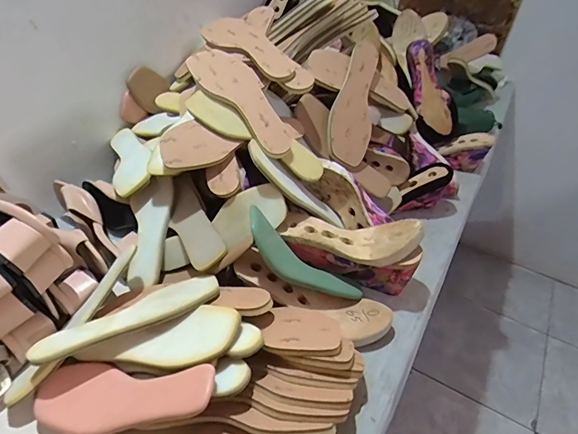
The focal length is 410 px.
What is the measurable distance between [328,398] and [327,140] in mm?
425

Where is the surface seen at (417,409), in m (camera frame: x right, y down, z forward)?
(0.393, 0.588, 1.244)

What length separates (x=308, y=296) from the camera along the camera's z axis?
2.040 ft

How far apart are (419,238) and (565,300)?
50.77 inches

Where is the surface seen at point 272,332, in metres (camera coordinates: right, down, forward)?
(-0.022, 0.153, 0.539)

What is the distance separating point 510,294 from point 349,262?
4.010ft

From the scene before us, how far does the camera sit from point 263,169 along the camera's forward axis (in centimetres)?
61.2

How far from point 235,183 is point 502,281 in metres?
1.38

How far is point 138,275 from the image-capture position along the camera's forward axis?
2.116ft

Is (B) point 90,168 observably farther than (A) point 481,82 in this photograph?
No

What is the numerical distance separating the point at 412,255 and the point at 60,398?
0.51 metres

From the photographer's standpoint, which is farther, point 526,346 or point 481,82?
point 526,346

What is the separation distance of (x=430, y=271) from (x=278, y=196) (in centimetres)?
30.8

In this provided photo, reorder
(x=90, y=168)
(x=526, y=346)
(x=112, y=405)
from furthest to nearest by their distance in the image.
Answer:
(x=526, y=346) → (x=90, y=168) → (x=112, y=405)

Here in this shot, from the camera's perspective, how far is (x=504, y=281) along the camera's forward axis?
161.0 centimetres

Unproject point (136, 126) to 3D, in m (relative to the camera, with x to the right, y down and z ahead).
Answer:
(-0.323, -0.191, 0.859)

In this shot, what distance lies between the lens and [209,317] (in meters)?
0.52

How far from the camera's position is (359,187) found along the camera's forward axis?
0.71m

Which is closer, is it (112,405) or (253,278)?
(112,405)

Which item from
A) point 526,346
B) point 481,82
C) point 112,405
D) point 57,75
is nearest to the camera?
point 112,405

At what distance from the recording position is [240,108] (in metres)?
0.66

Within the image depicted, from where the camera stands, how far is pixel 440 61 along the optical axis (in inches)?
43.18

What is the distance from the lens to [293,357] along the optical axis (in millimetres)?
513
